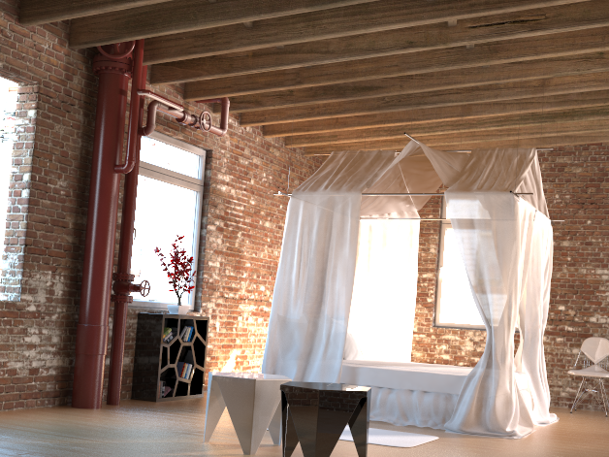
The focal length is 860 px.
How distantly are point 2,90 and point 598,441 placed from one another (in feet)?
60.7

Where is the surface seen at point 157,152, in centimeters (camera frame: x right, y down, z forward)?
(-150, -77, 881)

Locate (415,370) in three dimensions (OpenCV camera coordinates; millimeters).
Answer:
(1032, 1308, 7825)

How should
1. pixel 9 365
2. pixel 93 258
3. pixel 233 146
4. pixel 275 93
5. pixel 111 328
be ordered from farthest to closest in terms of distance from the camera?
pixel 233 146 → pixel 275 93 → pixel 111 328 → pixel 93 258 → pixel 9 365

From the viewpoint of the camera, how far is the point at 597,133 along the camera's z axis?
10601mm

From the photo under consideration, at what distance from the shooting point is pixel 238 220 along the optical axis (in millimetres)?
10103

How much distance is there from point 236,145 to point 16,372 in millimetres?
4050

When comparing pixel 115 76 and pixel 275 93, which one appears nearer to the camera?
pixel 115 76

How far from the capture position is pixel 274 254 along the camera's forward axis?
10.9 metres

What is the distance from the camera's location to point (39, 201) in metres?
7.17

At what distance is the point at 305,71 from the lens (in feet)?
27.8

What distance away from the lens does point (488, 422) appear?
7182 millimetres

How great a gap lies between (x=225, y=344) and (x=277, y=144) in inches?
107

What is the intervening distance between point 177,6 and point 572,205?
5895 mm

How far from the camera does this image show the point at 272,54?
313 inches

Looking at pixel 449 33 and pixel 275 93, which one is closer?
pixel 449 33

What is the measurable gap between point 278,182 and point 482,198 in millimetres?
3959

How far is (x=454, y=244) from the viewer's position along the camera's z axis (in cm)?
1137

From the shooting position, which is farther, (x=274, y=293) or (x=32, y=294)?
(x=274, y=293)

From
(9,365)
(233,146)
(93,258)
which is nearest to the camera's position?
(9,365)

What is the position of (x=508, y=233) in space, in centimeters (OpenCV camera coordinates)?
(179, 4, 746)

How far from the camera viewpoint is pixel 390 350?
9.70m

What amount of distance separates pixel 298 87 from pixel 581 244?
434 centimetres
